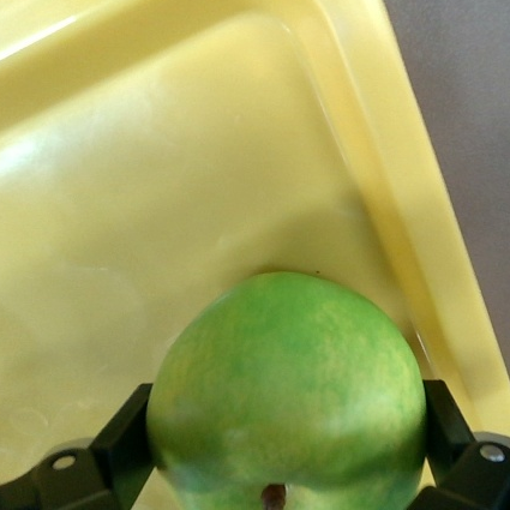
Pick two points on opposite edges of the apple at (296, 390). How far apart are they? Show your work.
True span ≈ 7.5 cm
Edges: (151, 390), (425, 390)
Span in the image = 425 - 151 = 274 px
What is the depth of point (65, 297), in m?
0.170
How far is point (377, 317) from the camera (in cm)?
13.6
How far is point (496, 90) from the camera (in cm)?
14.1
